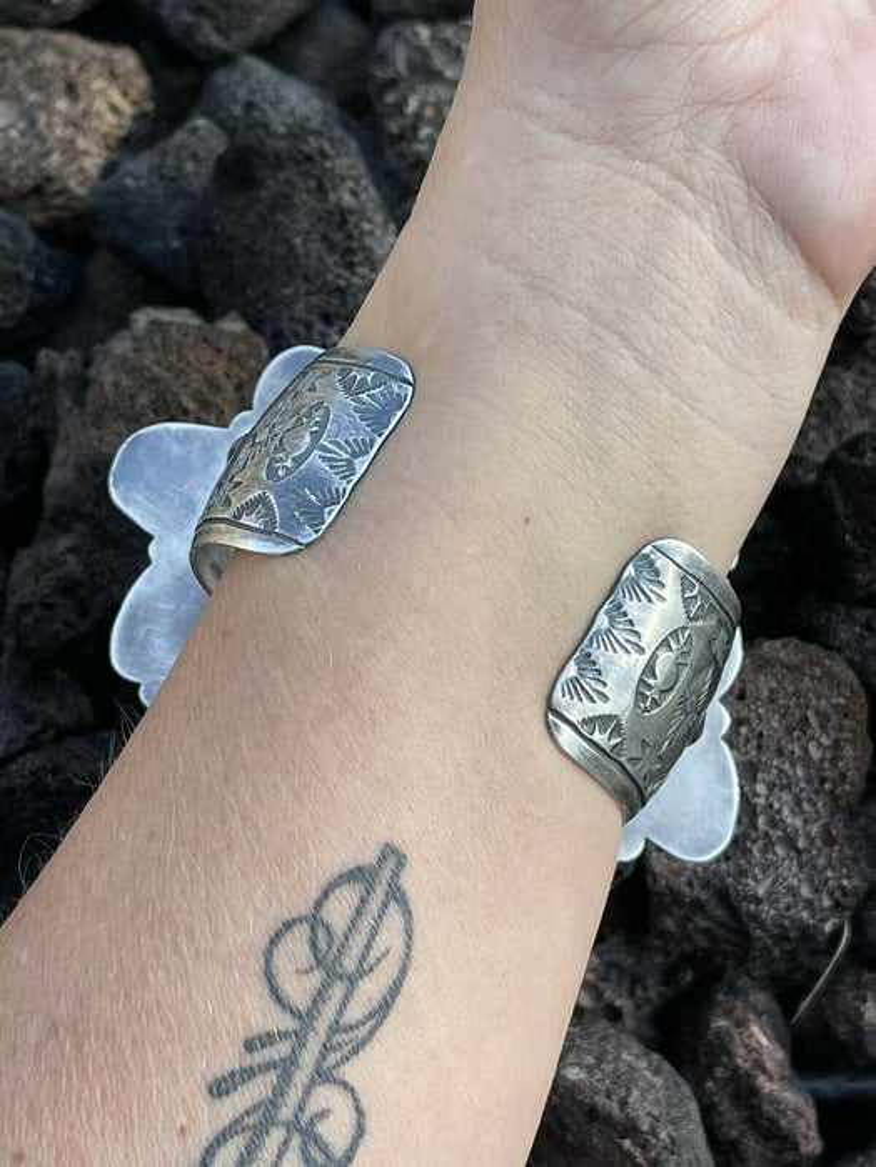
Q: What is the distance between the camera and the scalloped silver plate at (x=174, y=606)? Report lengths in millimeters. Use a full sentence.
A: Along the camera's viewing axis, the scalloped silver plate at (x=174, y=606) is 274 mm out.
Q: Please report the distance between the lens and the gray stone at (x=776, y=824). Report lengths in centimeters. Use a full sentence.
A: Relative to the camera, the gray stone at (x=776, y=824) sits at a depth of 27.2 cm.
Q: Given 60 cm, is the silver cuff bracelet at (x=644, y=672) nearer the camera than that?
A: yes
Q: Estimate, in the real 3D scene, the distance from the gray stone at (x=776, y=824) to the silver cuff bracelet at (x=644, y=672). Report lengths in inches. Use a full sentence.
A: The distance from the gray stone at (x=776, y=824) to the silver cuff bracelet at (x=644, y=672) is 2.2 in.
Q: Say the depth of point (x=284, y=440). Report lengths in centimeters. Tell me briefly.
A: The distance between the lens and point (x=284, y=440) is 23.4 cm.
